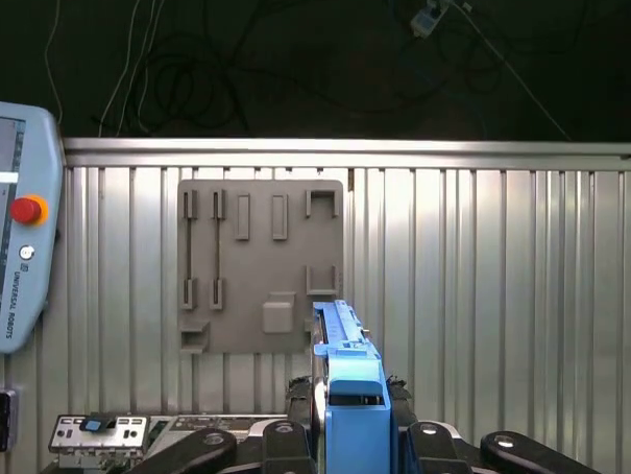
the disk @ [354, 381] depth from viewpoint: 13.5 cm.
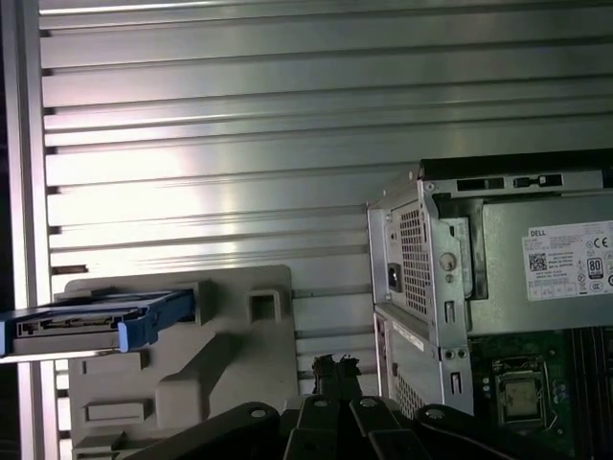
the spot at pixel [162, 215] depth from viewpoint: 37.4 cm.
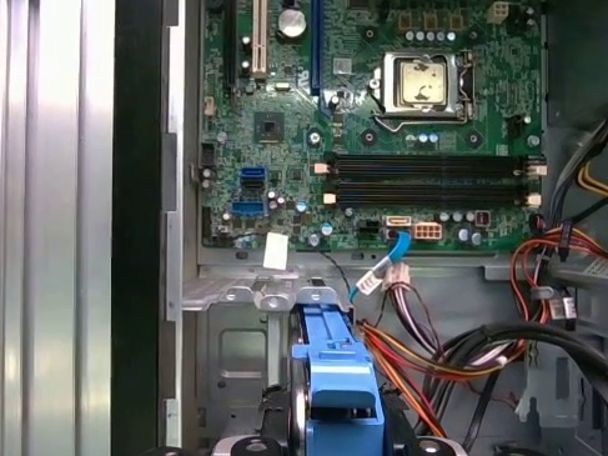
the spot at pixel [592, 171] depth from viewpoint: 36.9 cm.
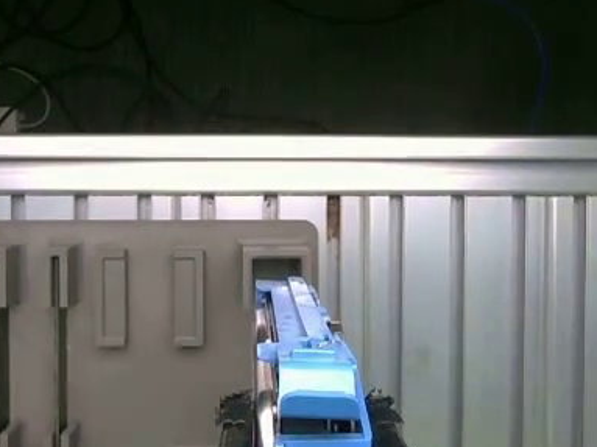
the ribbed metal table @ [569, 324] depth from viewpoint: 41.4 cm.
